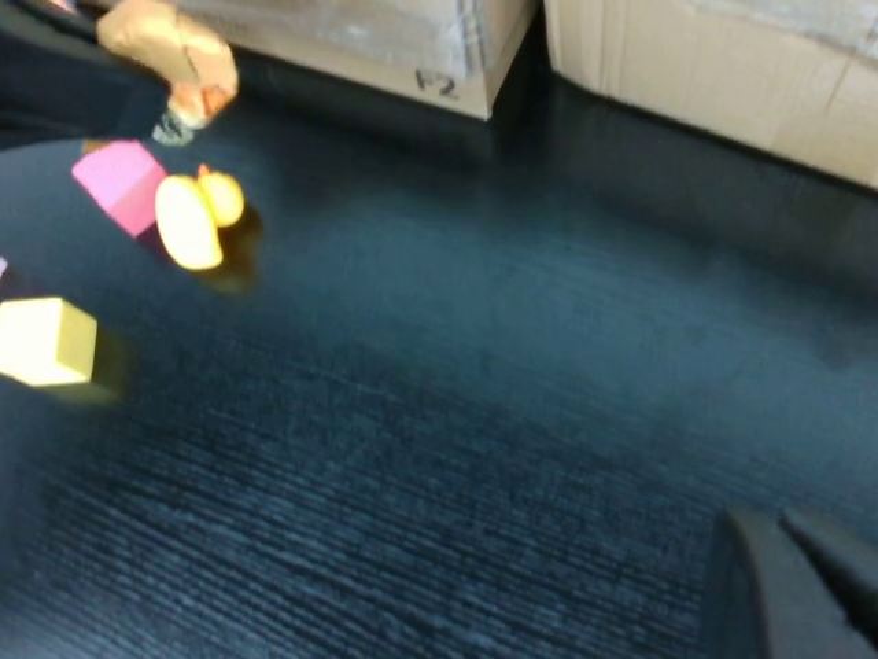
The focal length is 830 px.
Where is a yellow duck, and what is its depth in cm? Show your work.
Position in the image: (196, 206)
Edge pixels: (174, 259), (214, 171)
Span in pixels = √((214 - 174)² + (259 - 171)²) = 97 px
Actual span ≈ 5.2 cm
Distance = focal length · actual span / span in pixels = 830 · 5.2 / 97 = 44.5 cm
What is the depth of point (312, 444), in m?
0.415
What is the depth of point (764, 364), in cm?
39.7
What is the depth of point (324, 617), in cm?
38.6
